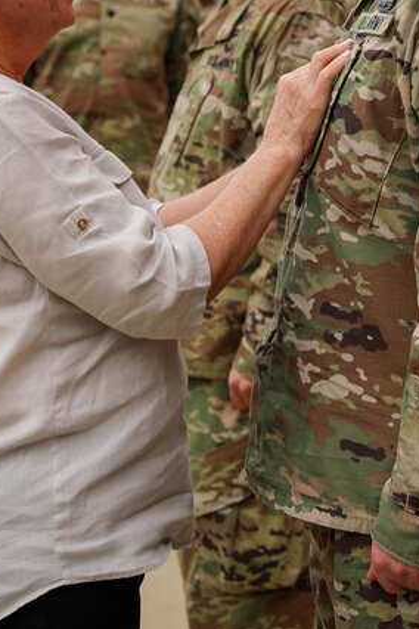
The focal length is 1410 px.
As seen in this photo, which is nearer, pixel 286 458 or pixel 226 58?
pixel 286 458

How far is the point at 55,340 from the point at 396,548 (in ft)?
1.62

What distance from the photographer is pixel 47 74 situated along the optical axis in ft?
15.7

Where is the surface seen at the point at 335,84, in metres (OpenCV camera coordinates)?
(0.17, -0.31, 1.87)

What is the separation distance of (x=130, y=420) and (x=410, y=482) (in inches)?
13.9

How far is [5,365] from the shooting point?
169cm

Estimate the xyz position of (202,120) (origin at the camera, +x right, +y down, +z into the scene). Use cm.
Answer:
(-1, -41, 294)

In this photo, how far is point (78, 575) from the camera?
1.74 m

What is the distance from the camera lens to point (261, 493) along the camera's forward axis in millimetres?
2039

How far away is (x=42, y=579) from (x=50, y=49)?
3.29m

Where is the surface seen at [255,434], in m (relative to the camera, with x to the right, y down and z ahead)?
(0.07, 0.17, 2.06)

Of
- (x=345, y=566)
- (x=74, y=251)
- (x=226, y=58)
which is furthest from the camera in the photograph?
(x=226, y=58)

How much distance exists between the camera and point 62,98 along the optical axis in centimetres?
476

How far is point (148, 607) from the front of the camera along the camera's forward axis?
4.16 m

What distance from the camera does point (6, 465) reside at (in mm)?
1725

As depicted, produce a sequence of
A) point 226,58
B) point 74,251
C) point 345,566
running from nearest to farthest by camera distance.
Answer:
point 74,251 → point 345,566 → point 226,58

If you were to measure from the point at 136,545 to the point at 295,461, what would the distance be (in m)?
0.31

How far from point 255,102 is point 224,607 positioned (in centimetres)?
106

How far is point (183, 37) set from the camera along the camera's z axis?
4.85m

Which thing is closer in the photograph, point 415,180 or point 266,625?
point 415,180

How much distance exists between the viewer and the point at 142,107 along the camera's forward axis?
4.77 meters

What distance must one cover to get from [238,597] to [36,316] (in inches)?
57.3

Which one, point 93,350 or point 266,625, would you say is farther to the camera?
point 266,625
